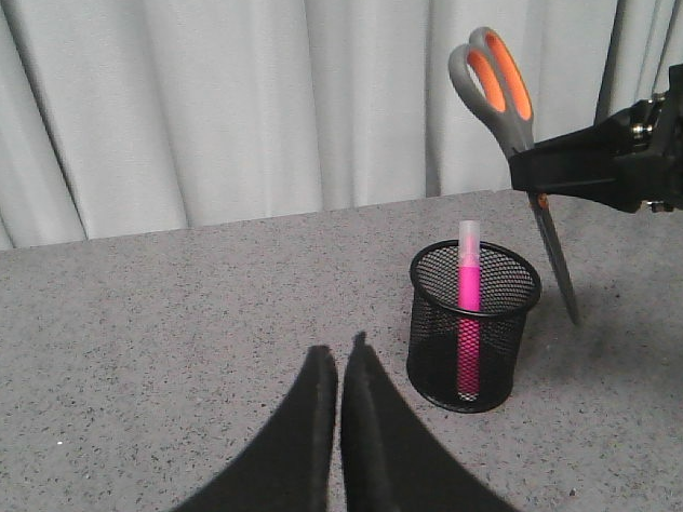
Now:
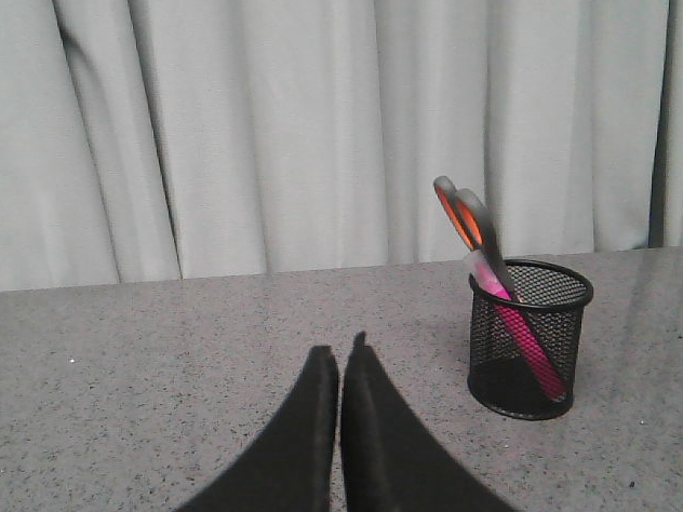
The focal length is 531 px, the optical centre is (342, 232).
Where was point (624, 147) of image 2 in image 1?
[573, 71]
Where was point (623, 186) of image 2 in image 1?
[568, 113]
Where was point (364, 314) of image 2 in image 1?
[298, 283]
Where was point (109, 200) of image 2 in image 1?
out of view
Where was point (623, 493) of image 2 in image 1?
[563, 504]
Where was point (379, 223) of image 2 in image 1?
[311, 167]
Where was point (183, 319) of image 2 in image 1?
[90, 299]
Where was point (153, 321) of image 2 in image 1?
[55, 304]
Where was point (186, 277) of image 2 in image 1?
[92, 236]
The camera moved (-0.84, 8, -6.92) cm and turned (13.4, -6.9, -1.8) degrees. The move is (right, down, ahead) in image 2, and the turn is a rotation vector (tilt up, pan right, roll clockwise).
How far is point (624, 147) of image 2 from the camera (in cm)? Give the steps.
In image 1: (573, 71)
Lens distortion: small
With the camera's turn undone = (573, 71) rotated by (-13.4, 6.9, 1.8) degrees = (645, 203)
Parallax in y = 203 - 147 = 56 px
Pixels from centre = 203 - 232 = -29 px
Depth = (focal length * move down - pixels from centre * move ahead) / parallax = (531 * 8 - (-29) * (-6.92)) / 56 = (4248 - 200.68) / 56 = 4047.32 / 56 = 72.3 cm
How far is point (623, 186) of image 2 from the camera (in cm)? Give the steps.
In image 1: (568, 113)
Lens distortion: small
With the camera's turn undone = (568, 113) rotated by (-13.4, 6.9, 1.8) degrees = (644, 244)
Parallax in y = 244 - 186 = 58 px
Pixels from centre = 244 - 232 = 12 px
Depth = (focal length * move down - pixels from centre * move ahead) / parallax = (531 * 8 - 12 * (-6.92)) / 58 = (4248 - (-83.04)) / 58 = 4331.04 / 58 = 74.7 cm
